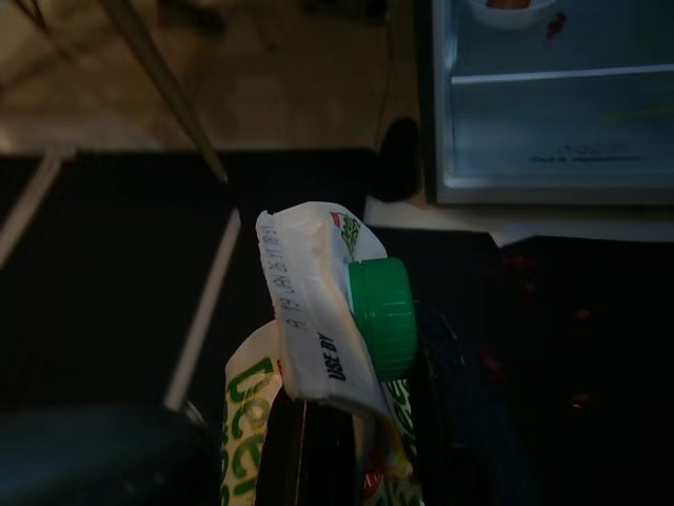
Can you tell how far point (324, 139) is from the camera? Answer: Roughly 97.9 cm.
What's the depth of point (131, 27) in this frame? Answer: Maybe 74.6 cm.
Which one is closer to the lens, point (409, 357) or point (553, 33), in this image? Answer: It looks like point (409, 357) is nearer.
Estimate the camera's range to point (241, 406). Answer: Depth: 12.3 cm.
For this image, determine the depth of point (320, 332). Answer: The depth is 7.0 cm.
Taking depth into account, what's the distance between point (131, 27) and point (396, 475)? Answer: 87.1 cm or so.
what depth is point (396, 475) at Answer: 8.2 cm, roughly.
